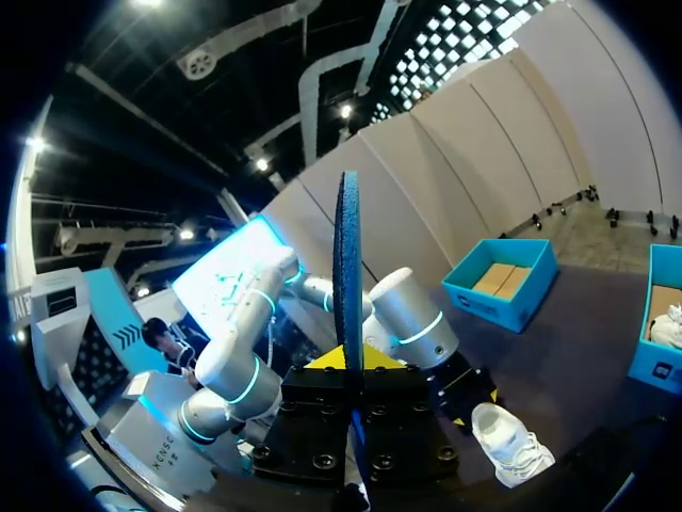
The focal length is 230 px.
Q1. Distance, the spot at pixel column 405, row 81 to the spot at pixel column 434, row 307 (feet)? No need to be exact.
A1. 17

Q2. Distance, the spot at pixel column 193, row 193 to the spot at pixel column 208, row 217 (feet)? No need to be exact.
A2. 3

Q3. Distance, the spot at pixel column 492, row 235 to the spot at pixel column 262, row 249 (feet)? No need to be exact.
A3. 8

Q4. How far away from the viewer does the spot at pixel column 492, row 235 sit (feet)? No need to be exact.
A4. 8

